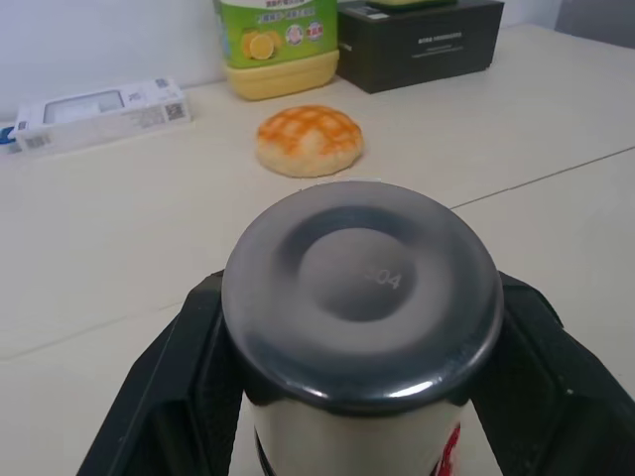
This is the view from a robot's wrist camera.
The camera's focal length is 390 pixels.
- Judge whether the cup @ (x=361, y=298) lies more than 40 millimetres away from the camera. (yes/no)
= yes
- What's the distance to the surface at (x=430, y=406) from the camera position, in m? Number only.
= 0.060
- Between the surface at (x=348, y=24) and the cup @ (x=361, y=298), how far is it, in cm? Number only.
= 44.7
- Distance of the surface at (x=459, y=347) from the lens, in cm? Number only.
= 6.2
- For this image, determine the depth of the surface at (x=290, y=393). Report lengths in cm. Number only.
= 6.0
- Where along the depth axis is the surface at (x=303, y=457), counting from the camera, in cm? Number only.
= 7.5
